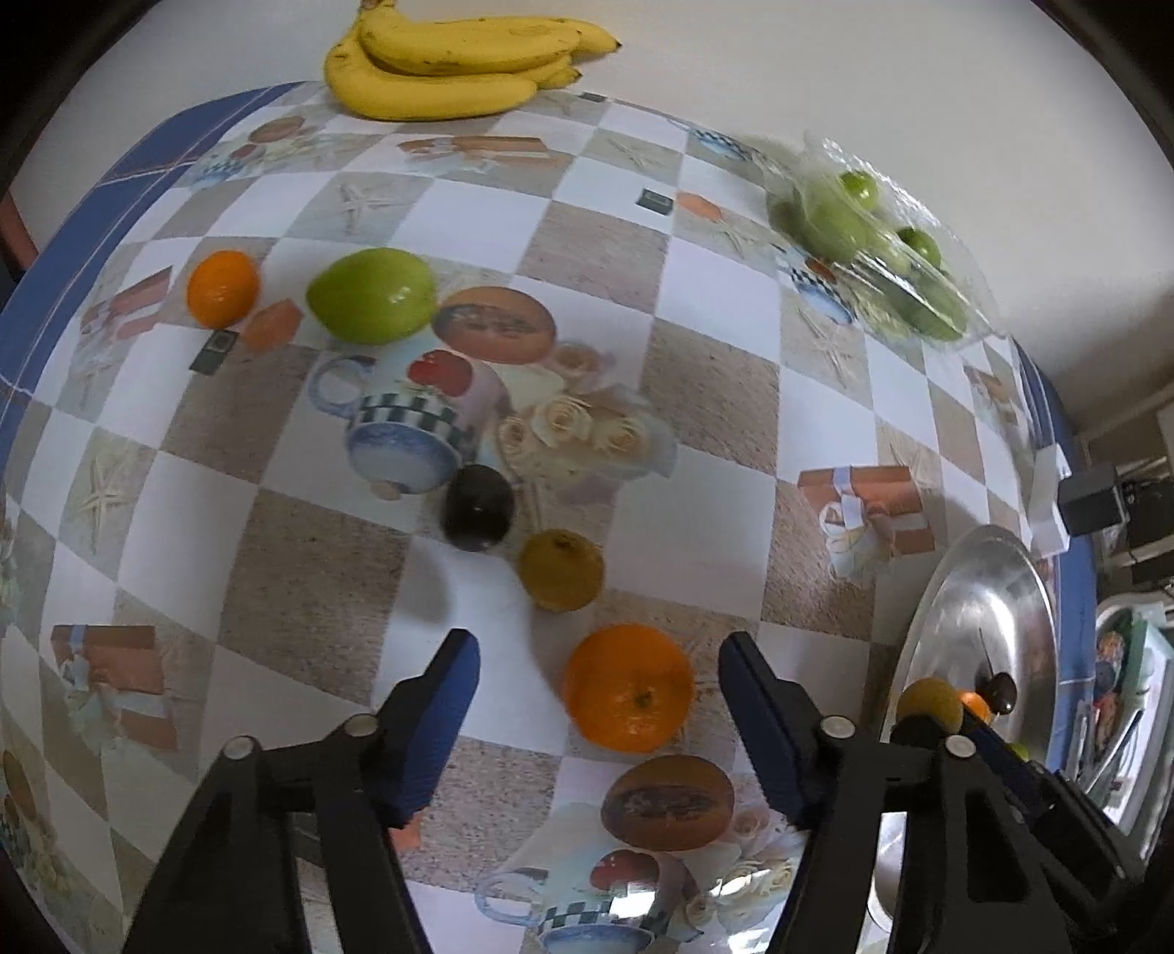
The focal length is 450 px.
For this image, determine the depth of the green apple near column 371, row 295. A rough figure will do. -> The camera is separated from the green apple near column 371, row 295 by 13cm.
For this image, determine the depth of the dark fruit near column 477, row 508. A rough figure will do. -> The camera is separated from the dark fruit near column 477, row 508 by 13cm.
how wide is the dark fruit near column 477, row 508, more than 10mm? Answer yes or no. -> yes
